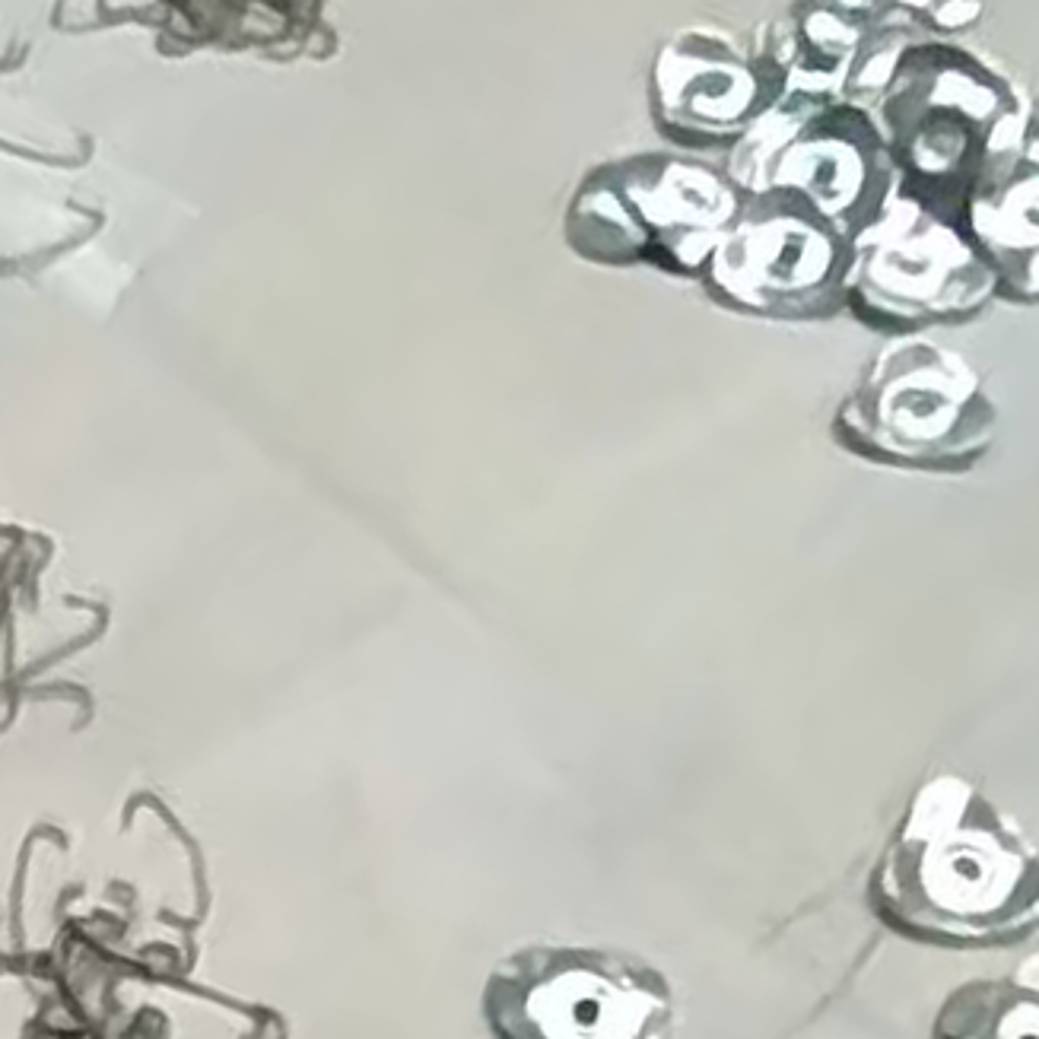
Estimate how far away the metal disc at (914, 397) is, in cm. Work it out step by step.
Edge pixels: (836, 417), (995, 416)
Physical span ≈ 3.9 cm
Apparent span = √((995 - 836)² + (417 - 416)²) = 159 px
Focal length ≈ 2500 px
Distance = focal length × physical span / apparent span = 2500 × 3.9 / 159 = 61.3 cm
